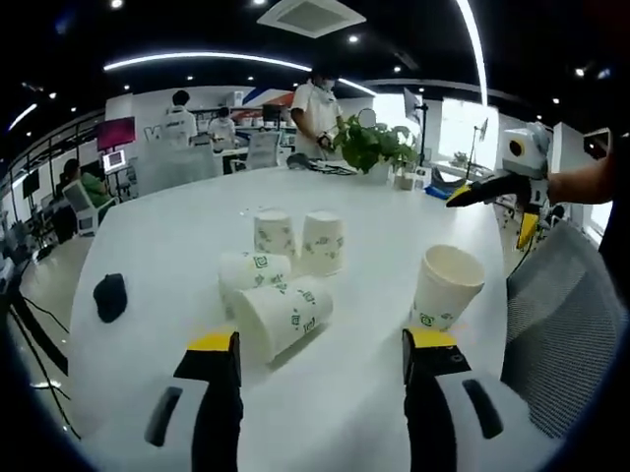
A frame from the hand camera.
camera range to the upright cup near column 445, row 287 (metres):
0.154
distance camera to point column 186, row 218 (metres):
0.477
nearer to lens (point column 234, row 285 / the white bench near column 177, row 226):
point column 234, row 285
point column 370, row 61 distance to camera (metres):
3.411
